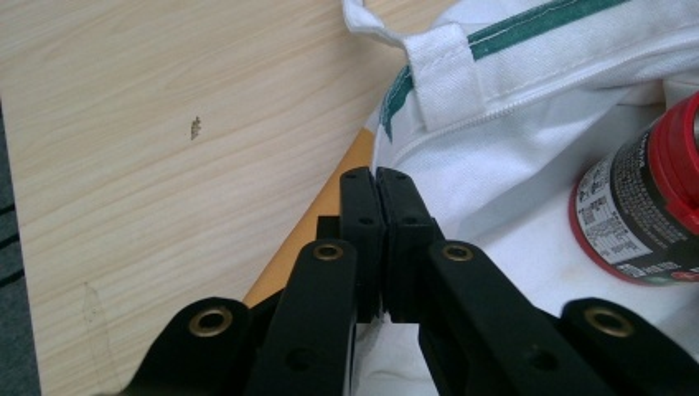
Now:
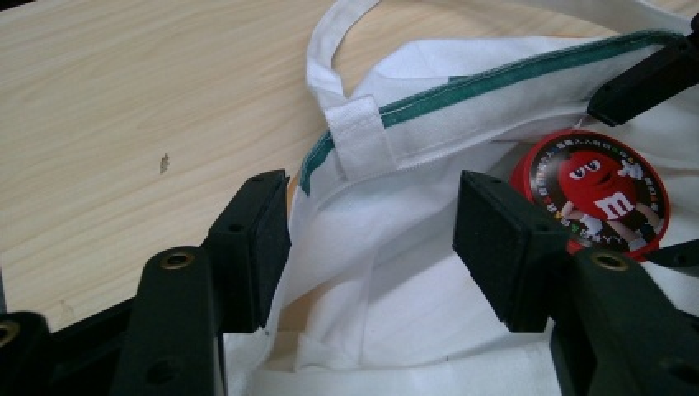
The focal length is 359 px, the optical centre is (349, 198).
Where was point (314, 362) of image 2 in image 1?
[384, 368]
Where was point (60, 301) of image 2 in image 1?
[83, 282]
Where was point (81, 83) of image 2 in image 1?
[104, 39]
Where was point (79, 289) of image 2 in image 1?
[104, 270]
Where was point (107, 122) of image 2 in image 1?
[132, 82]
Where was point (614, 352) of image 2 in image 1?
on the gripper
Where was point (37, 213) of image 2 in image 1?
[58, 184]
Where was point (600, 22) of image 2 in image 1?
out of view
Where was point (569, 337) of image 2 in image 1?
on the gripper
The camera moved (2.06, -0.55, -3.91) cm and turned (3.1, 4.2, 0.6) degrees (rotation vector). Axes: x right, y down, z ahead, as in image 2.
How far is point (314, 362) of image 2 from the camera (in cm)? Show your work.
Match in image 1: (384, 368)
Lens distortion: small
Without the rotation = (384, 368) rotated by (-3.1, -4.2, -0.6) degrees = (360, 391)
Parallax in x = 360 - 314 = 46 px
Pixels from centre = 360 - 349 = 11 px
Depth = (focal length · move right - pixels from centre · move ahead) / parallax = (359 · 2.06 - 11 · (-3.91)) / 46 = (739.54 - (-43.01)) / 46 = 782.55 / 46 = 17.0 cm
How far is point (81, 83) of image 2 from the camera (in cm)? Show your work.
Match in image 1: (104, 39)
Lens distortion: small
Without the rotation = (104, 39) rotated by (-3.1, -4.2, -0.6) degrees = (68, 57)
Parallax in y = 57 - 83 = -26 px
Pixels from centre = 57 - 198 = -141 px
Depth = (focal length · move down - pixels from centre · move ahead) / parallax = (359 · (-0.55) - (-141) · (-3.91)) / (-26) = (-197.45 - 551.31) / (-26) = -748.76 / (-26) = 28.8 cm
